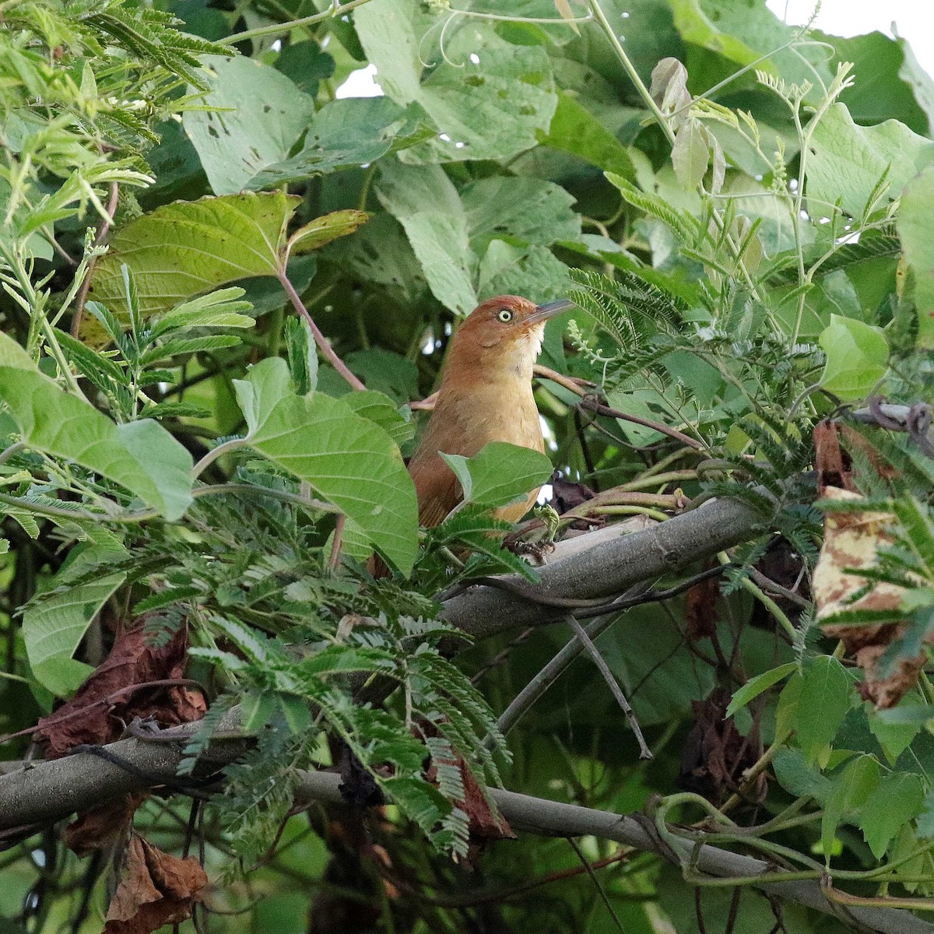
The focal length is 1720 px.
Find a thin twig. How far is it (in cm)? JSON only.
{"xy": [93, 261], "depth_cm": 84.7}
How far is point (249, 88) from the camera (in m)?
0.984
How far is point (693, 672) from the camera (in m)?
0.996
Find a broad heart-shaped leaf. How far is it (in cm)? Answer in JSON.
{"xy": [193, 248], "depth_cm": 87.0}
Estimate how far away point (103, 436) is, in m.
0.581
